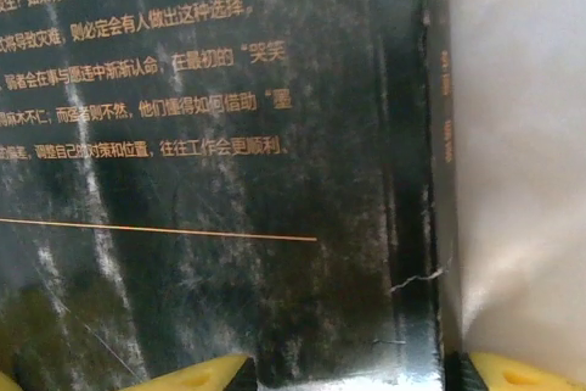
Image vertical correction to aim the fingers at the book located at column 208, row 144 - up
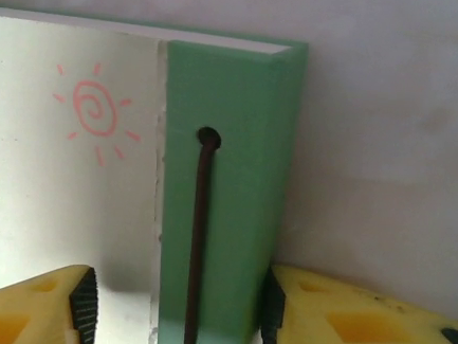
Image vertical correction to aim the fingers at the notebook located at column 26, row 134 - up
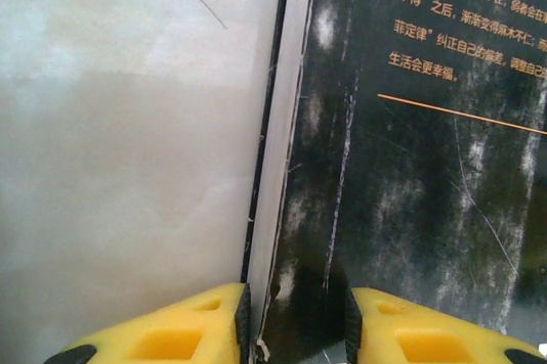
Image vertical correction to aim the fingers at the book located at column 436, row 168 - up
